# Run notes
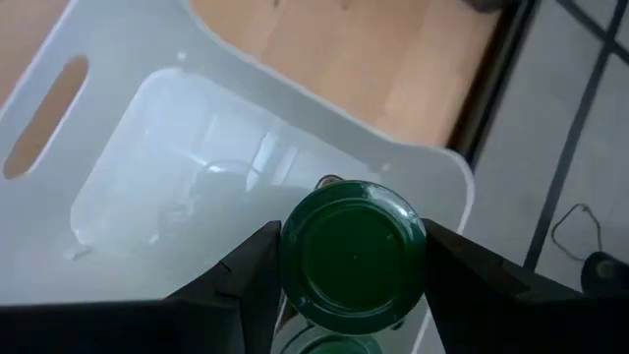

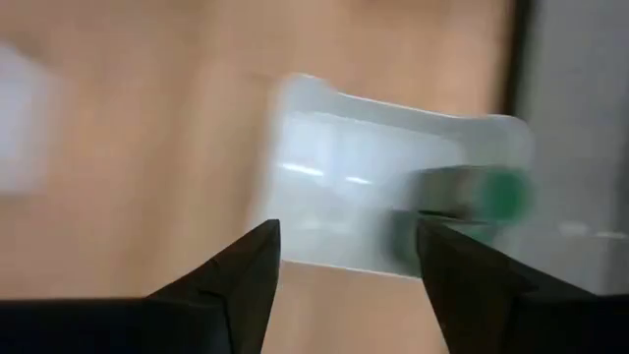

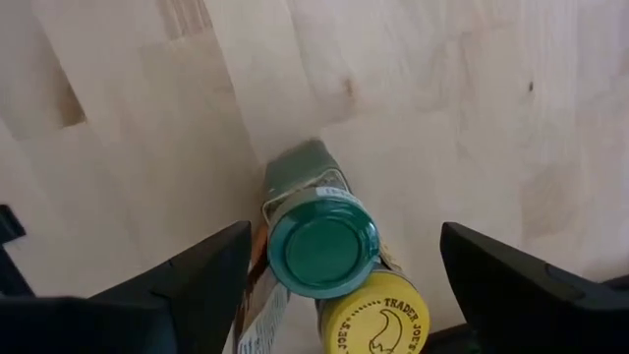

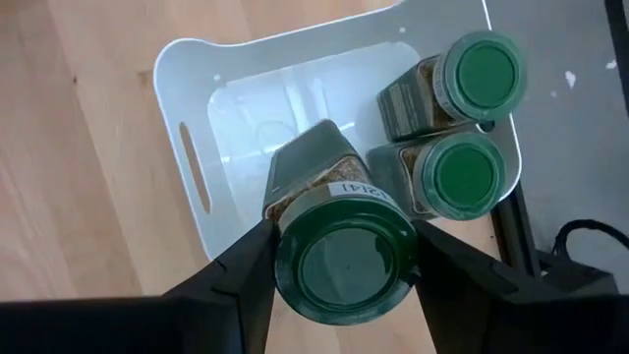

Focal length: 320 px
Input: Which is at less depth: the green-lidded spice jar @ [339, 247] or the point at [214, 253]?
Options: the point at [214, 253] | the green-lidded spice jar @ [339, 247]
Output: the green-lidded spice jar @ [339, 247]
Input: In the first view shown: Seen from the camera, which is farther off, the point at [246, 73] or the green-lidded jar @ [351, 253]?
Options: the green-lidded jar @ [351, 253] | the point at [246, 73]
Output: the point at [246, 73]
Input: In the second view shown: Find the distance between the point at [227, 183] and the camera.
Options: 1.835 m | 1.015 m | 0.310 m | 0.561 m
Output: 0.310 m
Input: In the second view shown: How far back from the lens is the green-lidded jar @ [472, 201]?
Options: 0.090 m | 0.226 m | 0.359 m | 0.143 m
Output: 0.226 m
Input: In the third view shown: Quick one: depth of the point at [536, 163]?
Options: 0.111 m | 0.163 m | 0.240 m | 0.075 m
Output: 0.240 m
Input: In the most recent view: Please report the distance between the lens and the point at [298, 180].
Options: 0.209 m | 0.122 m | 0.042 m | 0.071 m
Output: 0.122 m
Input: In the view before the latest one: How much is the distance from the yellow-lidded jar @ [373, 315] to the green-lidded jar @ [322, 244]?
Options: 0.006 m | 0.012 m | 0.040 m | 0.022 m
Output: 0.040 m
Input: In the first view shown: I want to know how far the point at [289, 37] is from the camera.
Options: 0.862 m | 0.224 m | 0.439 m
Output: 0.224 m
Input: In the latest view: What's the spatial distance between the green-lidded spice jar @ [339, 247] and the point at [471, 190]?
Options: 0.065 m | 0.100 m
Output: 0.100 m
